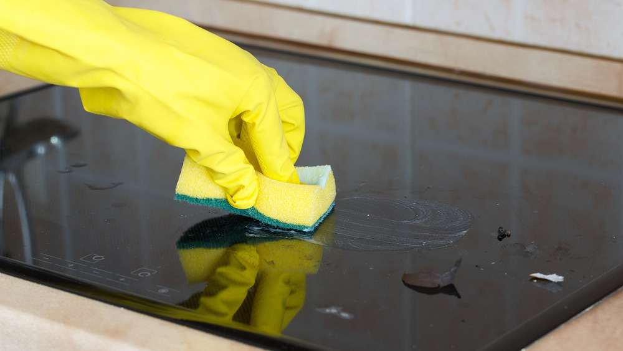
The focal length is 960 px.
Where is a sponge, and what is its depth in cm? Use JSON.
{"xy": [270, 196], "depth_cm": 57.0}
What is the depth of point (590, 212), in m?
0.60
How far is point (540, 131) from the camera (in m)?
0.72
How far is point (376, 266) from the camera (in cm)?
53.7
